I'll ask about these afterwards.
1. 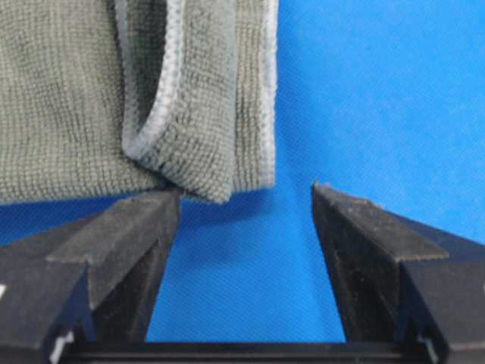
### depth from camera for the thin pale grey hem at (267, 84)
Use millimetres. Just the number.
156

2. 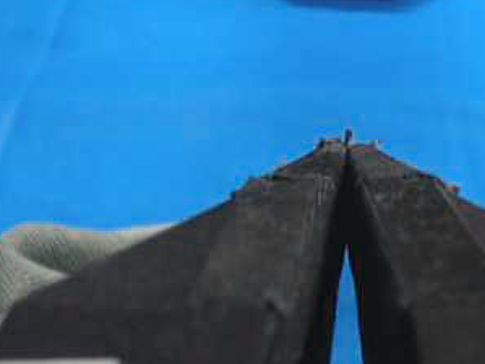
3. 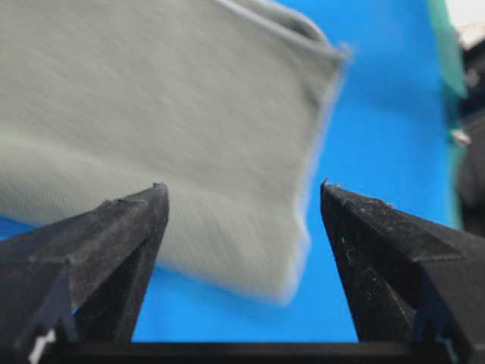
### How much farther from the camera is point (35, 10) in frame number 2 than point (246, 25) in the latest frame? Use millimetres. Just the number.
453

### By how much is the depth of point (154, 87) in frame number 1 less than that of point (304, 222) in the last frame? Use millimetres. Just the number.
192

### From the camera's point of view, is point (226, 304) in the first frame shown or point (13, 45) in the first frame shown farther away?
point (226, 304) in the first frame shown

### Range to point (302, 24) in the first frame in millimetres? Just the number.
195

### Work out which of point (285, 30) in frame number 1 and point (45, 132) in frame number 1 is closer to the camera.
point (45, 132) in frame number 1

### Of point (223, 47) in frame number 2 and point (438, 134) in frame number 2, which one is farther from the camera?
point (223, 47) in frame number 2

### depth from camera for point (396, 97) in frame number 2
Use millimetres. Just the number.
698

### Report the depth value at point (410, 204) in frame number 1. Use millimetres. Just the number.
186

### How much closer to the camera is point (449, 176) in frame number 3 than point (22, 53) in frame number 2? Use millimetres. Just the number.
368

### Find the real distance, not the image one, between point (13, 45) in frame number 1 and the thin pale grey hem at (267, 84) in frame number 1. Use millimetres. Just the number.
84

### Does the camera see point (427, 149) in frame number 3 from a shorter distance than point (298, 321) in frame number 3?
No.

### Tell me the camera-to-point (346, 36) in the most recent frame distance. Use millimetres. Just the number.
405

